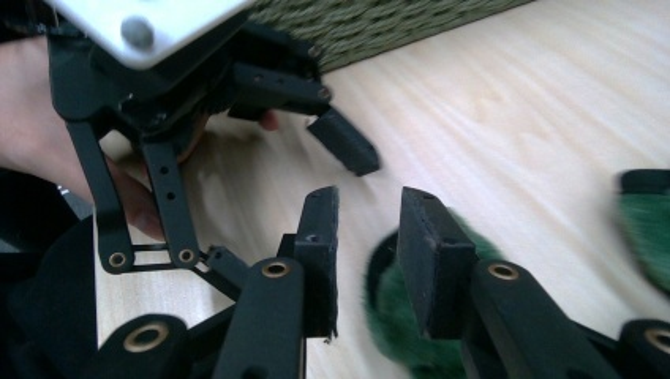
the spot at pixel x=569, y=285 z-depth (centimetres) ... 15
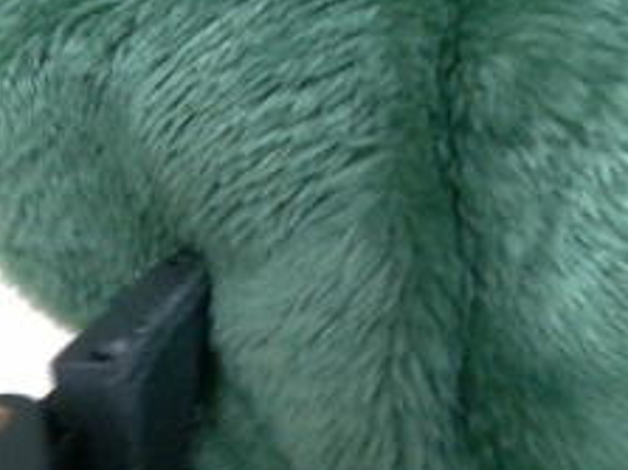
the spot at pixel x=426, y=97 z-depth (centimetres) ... 8
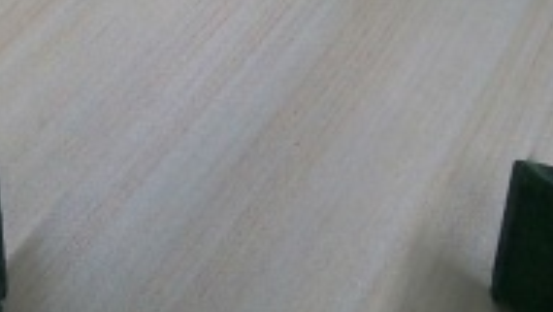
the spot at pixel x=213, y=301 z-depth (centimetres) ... 10
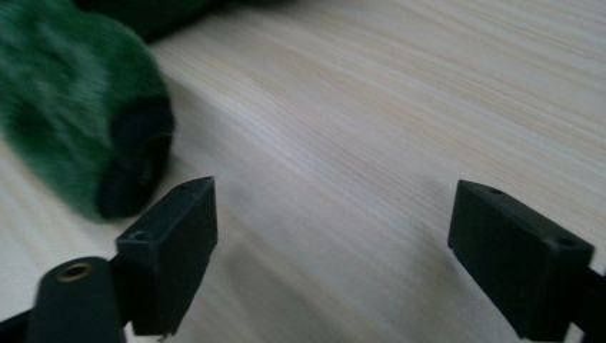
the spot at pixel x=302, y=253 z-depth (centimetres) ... 11
